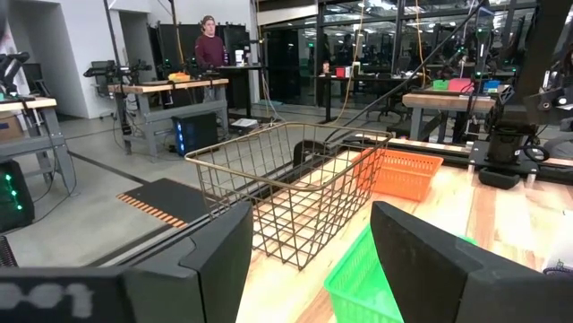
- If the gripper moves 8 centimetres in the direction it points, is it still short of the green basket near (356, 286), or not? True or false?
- true
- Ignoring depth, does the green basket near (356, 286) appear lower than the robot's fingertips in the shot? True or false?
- True.
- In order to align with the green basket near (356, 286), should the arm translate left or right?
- Compared with the jaws, the green basket near (356, 286) is off to the right.
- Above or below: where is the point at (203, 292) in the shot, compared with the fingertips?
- In the shot, the point at (203, 292) is below the fingertips.
